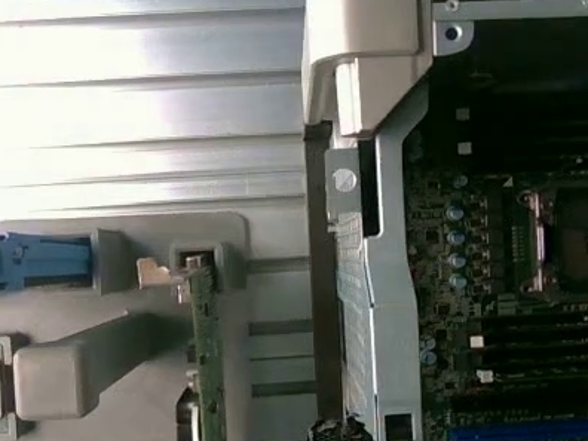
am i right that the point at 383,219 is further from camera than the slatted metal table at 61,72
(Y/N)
N.

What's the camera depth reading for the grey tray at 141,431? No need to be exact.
About 36 centimetres.

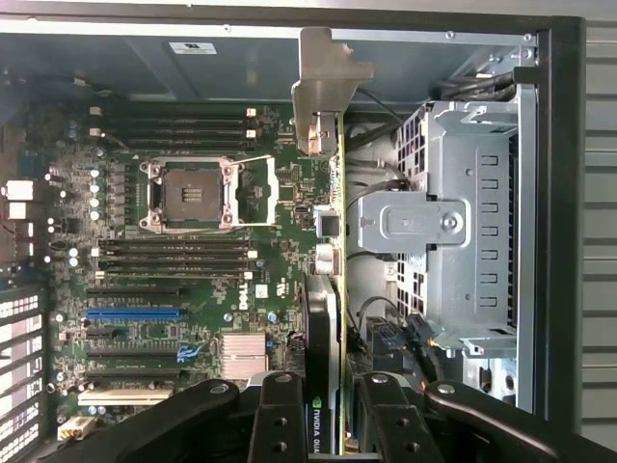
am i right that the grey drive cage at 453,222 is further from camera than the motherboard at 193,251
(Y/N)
N.

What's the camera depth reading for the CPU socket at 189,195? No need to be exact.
About 37 centimetres.

